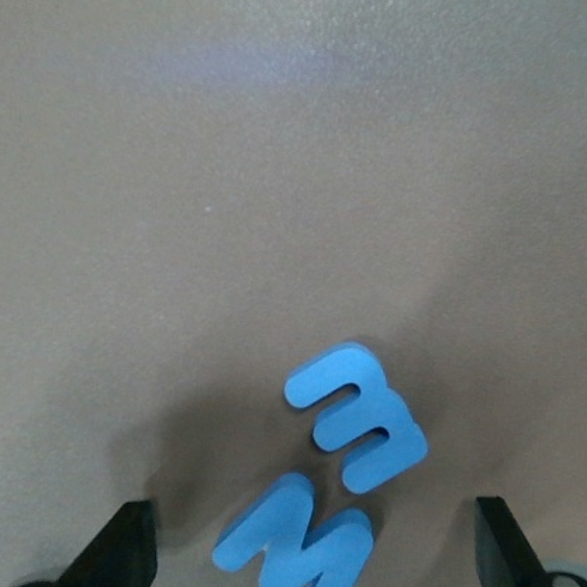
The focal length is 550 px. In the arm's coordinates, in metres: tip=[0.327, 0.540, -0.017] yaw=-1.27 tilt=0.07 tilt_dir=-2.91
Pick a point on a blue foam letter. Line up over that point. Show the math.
Blue foam letter: at (325, 559)
Where the gripper would land: (316, 505)
Offset right in the picture ≈ 0.003 m
Offset up in the picture ≈ -0.004 m
Picture right, in the arm's axes = (cos(yaw), sin(yaw)) = (cos(-1.27), sin(-1.27)) = (0.296, -0.955)
Picture up, in the arm's axes = (-sin(yaw), cos(yaw)) = (0.955, 0.296)
Move = offset right × picture right + offset up × picture up = 0.003 × (0.296, -0.955) + (-0.004) × (0.955, 0.296) = (-0.003, -0.004) m
Target = tip + move = (0.327, 0.540) + (-0.003, -0.004) = (0.324, 0.536) m
Distance to move = √((-0.003)² + (-0.004)²) = 0.005 m
Lined up already (within 0.02 m)? 0.005 < 0.02, so yes
